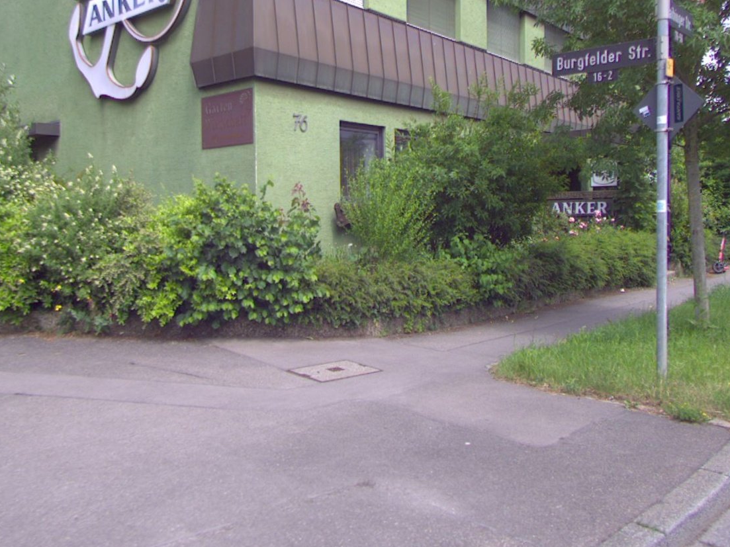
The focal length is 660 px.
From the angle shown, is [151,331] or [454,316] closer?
[151,331]

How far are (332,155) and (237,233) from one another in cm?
429

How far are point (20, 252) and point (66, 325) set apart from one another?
0.98 m

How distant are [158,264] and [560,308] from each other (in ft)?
22.4

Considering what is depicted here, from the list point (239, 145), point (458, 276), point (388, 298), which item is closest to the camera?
point (388, 298)

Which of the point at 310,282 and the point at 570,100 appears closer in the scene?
the point at 310,282

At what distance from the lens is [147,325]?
7497 millimetres

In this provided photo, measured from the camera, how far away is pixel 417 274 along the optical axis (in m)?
8.42

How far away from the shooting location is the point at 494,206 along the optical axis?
33.1 ft

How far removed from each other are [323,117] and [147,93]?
3.24 meters

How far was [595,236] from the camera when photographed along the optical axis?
13.5 meters

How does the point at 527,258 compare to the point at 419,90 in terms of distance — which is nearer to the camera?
the point at 527,258

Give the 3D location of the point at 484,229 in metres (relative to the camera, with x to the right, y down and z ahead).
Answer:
(1.80, -0.66, 10.40)

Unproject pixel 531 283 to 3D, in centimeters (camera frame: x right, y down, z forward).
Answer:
(261, 14, 1089)

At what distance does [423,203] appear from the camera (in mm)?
9884

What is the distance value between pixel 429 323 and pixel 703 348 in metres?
2.99

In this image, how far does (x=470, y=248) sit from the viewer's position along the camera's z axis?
31.9 ft

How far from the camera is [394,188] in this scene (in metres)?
9.04

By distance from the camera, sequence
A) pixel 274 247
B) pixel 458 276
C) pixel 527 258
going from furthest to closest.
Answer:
pixel 527 258 → pixel 458 276 → pixel 274 247

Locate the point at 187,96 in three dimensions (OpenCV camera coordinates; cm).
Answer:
(-292, -281, 1047)

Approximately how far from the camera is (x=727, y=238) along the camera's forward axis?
21076 millimetres

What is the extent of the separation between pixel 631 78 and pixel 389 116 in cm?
474

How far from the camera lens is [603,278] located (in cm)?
1337
